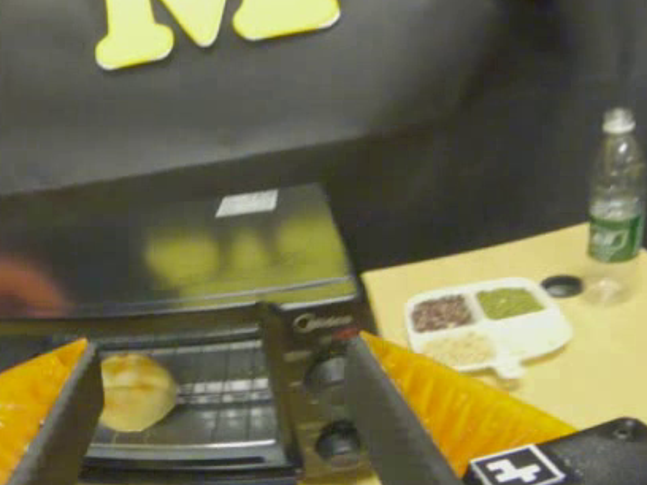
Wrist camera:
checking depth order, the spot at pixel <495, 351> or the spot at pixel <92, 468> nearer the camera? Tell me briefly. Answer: The spot at pixel <92, 468> is nearer.
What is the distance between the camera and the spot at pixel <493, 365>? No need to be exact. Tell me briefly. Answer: I'd say 48 cm.
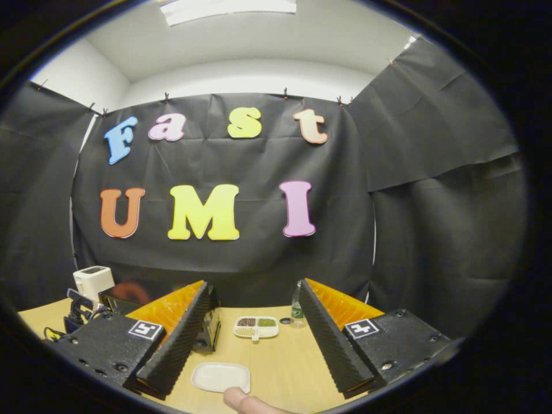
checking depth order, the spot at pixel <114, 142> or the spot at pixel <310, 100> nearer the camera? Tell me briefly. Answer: The spot at pixel <114, 142> is nearer.
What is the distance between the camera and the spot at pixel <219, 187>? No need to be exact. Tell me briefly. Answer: I'd say 87 cm.
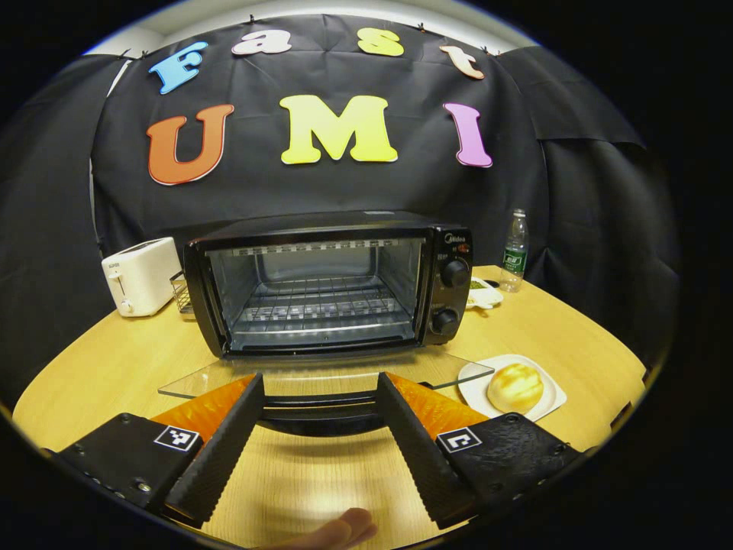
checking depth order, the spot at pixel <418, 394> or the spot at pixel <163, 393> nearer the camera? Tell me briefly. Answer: The spot at pixel <418, 394> is nearer.
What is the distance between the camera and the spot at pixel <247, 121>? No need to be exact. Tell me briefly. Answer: I'd say 49 cm.
